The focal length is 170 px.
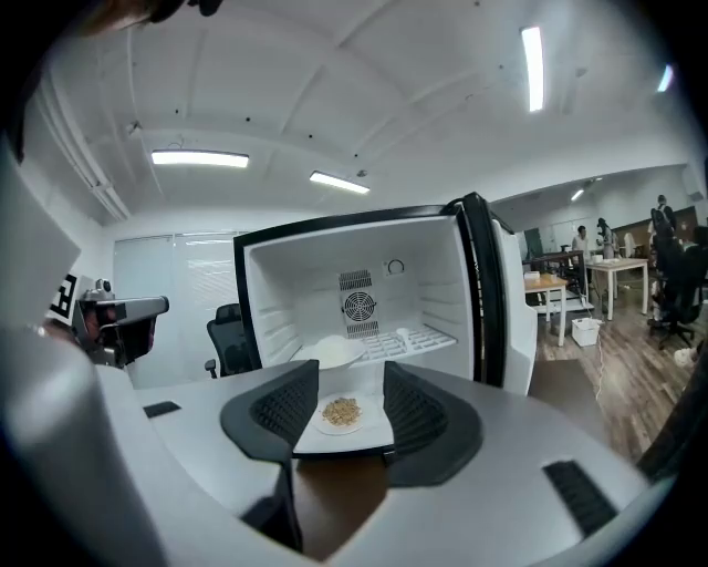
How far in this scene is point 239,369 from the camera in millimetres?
1354

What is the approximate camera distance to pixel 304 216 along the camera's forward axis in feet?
11.859

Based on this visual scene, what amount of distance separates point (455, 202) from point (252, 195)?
3.821m

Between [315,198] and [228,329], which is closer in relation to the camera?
[228,329]

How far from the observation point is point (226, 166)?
2.163 metres

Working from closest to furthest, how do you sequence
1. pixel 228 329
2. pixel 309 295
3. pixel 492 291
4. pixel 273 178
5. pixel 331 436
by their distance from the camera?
pixel 492 291
pixel 331 436
pixel 309 295
pixel 228 329
pixel 273 178

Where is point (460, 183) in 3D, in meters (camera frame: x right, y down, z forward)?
(1.990, -1.845, 2.562)

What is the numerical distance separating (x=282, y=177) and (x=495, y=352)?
4005mm

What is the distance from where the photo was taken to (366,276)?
0.472m

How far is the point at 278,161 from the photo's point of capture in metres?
2.525

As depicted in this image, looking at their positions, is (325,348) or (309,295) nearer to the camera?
(325,348)

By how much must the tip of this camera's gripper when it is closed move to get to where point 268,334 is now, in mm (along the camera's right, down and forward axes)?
(-150, 44, 172)

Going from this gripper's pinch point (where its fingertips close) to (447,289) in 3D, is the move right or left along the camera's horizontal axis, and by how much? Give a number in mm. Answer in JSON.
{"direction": "right", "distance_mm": 200}

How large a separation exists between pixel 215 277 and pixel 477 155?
498.6cm

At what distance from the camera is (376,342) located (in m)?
0.395

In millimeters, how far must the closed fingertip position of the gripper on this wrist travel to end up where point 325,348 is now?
228

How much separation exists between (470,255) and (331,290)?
34.9 cm

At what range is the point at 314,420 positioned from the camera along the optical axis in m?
0.343

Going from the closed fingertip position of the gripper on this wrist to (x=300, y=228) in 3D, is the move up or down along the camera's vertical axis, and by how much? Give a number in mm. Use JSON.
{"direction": "up", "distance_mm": 139}

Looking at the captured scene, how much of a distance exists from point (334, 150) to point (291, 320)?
3620 millimetres

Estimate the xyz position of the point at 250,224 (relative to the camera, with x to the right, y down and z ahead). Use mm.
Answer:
(-1975, -1095, 2798)

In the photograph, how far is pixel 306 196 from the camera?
3705 millimetres

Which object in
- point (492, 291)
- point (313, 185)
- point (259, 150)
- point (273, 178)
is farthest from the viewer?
point (313, 185)

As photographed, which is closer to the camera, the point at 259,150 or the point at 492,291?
the point at 492,291

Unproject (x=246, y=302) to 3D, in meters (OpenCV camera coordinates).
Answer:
(-0.182, 0.035, 0.252)

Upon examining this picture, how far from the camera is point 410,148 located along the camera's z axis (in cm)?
278.2

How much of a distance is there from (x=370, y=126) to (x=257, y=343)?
351.7 cm
